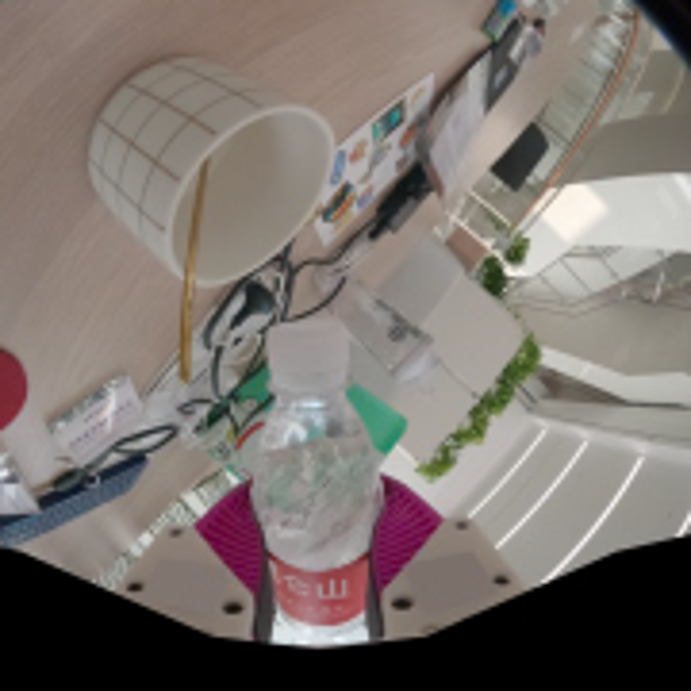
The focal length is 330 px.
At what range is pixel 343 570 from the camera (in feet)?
0.341

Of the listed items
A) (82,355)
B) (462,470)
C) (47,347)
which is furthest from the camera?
(462,470)

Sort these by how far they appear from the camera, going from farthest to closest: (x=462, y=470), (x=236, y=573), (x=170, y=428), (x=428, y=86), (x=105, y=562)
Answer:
1. (x=462, y=470)
2. (x=105, y=562)
3. (x=170, y=428)
4. (x=428, y=86)
5. (x=236, y=573)

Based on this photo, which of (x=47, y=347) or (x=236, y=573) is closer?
(x=236, y=573)

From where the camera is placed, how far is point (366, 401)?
0.527 m

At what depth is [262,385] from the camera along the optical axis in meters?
0.498

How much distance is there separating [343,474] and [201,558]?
0.169 ft

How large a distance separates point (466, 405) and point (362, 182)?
7.666 feet

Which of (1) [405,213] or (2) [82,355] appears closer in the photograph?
(2) [82,355]

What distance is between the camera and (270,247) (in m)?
0.159

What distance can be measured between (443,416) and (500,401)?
1.749 feet

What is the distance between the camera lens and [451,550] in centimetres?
8.2

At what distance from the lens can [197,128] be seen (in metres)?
0.087

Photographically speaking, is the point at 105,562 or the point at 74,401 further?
the point at 105,562

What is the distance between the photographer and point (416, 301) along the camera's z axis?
3.044 ft

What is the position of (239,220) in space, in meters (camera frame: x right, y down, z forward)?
(-0.051, -0.062, 0.152)

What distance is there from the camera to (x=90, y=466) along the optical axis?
262 mm

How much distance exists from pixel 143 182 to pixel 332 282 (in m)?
0.364

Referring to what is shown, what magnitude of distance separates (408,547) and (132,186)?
0.158m

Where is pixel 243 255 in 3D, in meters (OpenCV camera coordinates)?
(-0.048, -0.043, 0.151)

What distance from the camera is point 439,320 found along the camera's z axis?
8.145ft

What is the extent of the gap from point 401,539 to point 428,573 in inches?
0.81

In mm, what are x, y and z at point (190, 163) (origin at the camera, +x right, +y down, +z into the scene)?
(-49, -59, 88)
